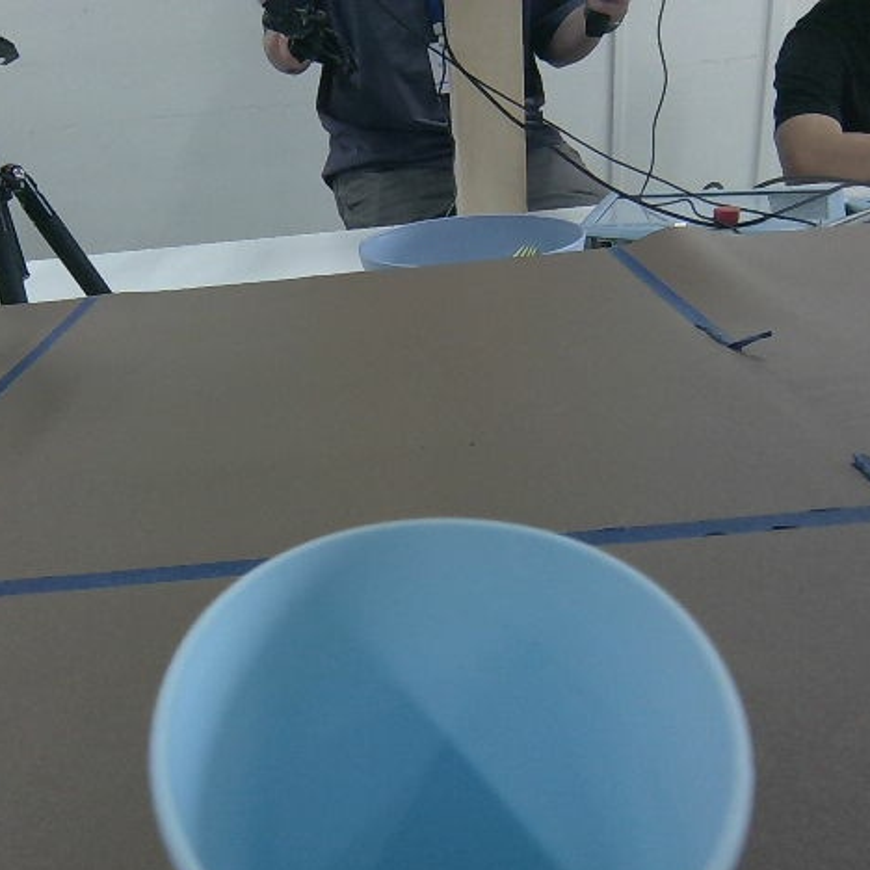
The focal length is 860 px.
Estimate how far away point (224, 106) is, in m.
2.36
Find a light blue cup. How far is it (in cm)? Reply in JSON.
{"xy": [419, 705], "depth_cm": 17.5}
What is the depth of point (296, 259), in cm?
118.3
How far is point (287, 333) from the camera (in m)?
0.54
